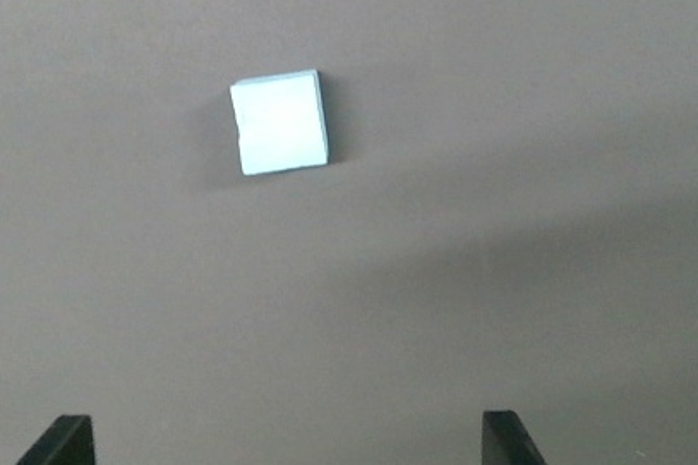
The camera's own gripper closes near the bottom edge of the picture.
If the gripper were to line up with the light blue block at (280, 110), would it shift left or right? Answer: From what I can see, left.
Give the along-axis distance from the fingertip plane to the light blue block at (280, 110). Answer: That'd be 29.6 centimeters.
